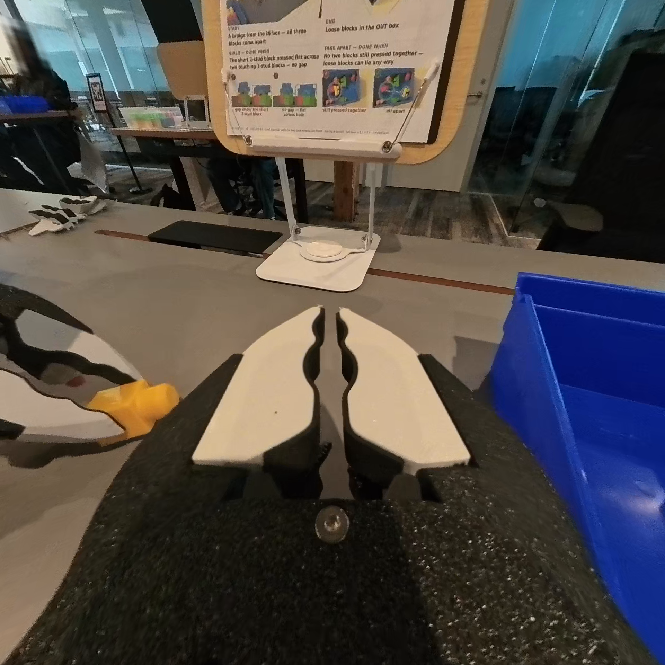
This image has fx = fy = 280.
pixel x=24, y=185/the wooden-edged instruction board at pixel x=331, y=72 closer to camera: The wooden-edged instruction board at pixel x=331, y=72.
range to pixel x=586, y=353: 24 centimeters.
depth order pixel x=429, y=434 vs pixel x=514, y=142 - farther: Pixel x=514, y=142.
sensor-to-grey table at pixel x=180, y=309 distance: 37 centimeters.
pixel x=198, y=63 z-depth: 148 centimeters.
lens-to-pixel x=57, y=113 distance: 239 centimeters.
